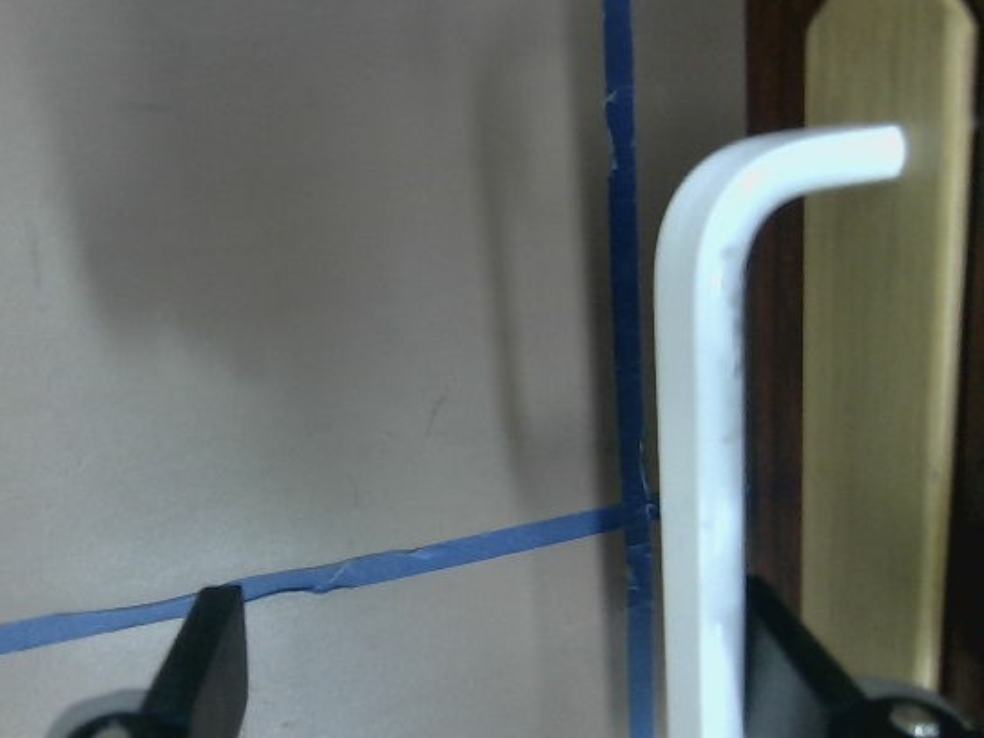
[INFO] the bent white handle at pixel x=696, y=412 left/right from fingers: Right by 36 millimeters
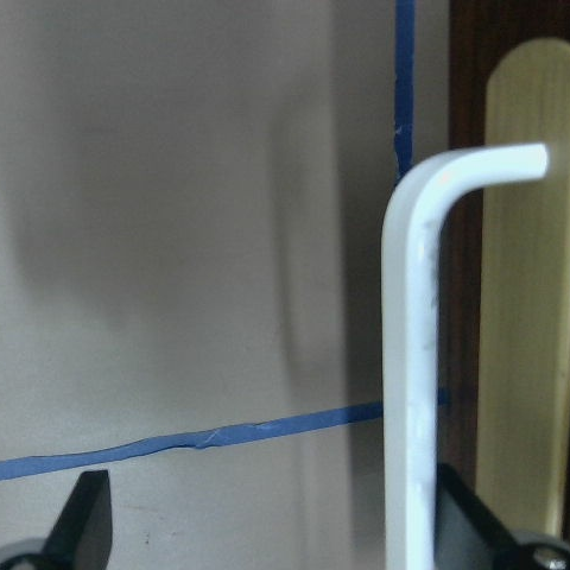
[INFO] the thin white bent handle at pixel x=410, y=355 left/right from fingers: Right by 37 millimeters
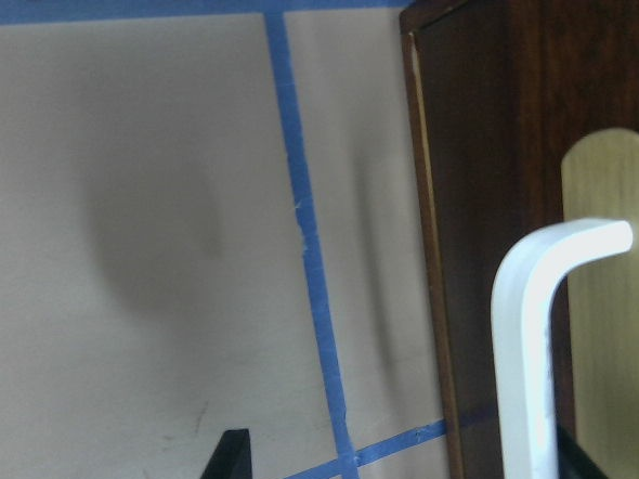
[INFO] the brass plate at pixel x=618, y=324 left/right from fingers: Right by 65 millimeters
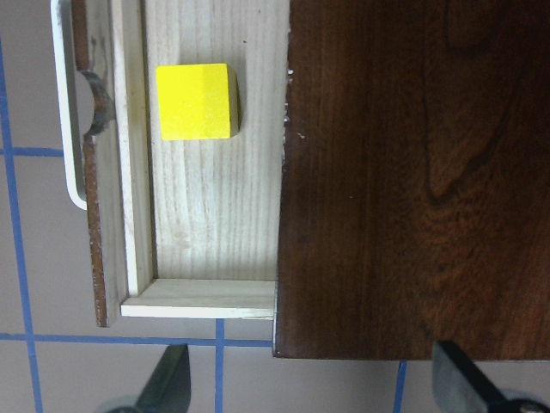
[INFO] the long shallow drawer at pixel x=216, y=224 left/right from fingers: Left by 67 millimeters
